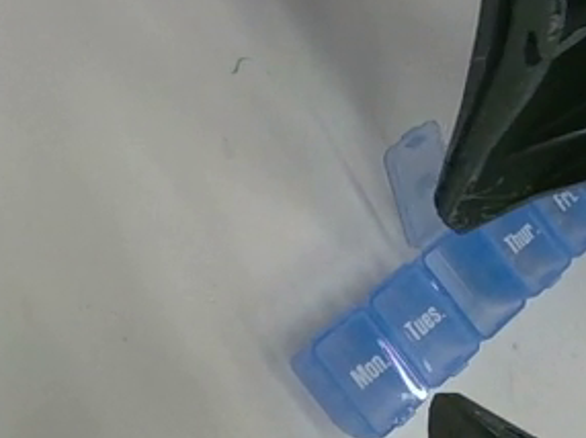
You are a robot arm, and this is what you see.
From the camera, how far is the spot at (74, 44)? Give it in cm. 29.3 cm
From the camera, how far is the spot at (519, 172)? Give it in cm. 25.1 cm
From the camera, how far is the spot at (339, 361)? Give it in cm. 25.7 cm
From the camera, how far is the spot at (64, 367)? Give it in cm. 24.6 cm
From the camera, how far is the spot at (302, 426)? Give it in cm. 26.8 cm
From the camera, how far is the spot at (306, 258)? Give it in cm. 29.4 cm
